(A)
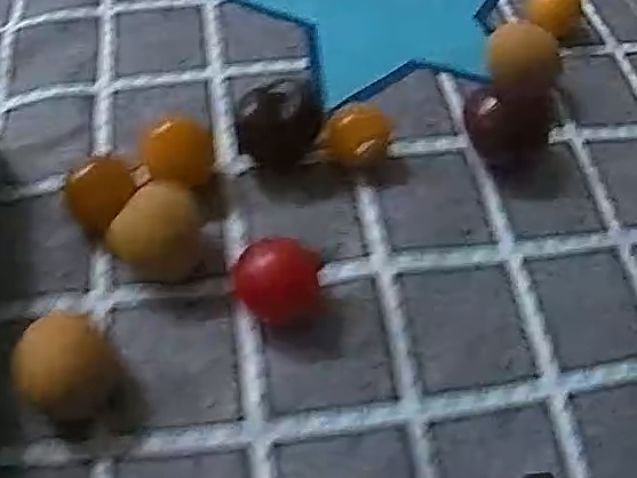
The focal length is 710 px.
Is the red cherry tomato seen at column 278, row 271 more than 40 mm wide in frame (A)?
No

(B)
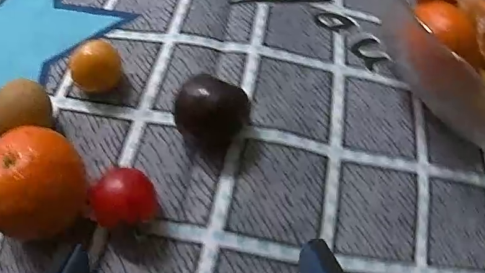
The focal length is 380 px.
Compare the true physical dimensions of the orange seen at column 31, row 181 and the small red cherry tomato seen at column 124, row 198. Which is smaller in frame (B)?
The small red cherry tomato

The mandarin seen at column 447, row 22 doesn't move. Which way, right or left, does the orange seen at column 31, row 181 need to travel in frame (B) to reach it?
Right

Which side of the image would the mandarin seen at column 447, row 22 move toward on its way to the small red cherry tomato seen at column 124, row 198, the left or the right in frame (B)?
Left

